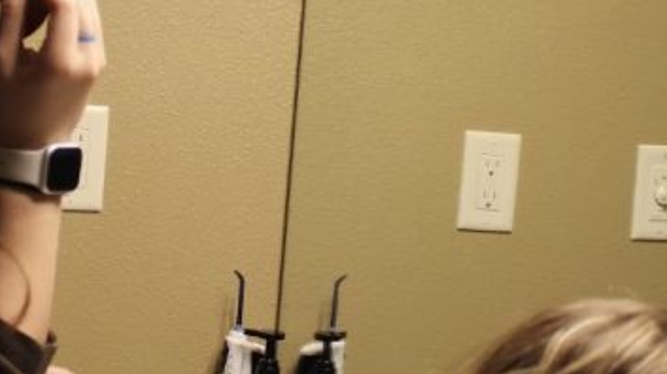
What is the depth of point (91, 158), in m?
1.980
